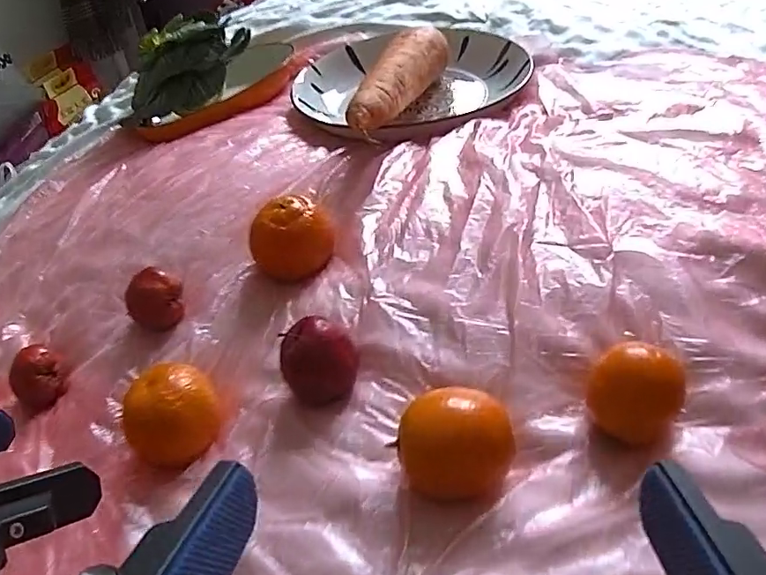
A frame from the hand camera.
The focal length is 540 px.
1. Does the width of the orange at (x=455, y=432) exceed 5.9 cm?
no
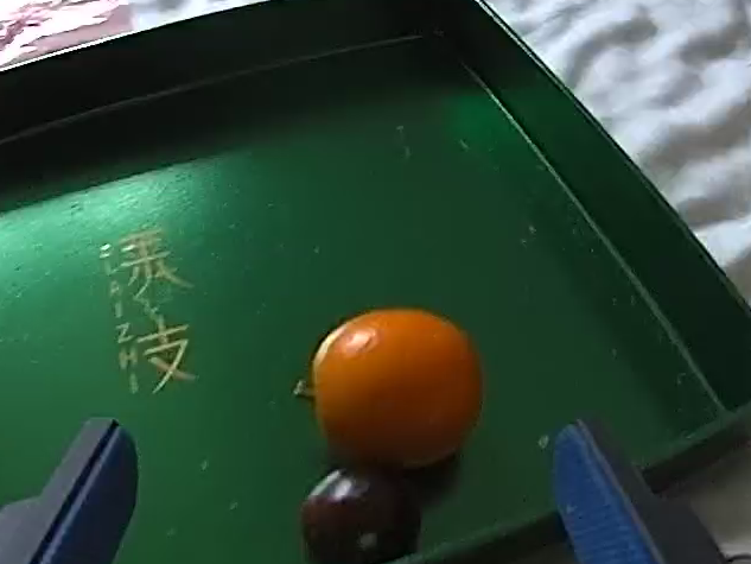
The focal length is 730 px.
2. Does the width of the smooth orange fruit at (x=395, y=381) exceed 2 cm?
yes
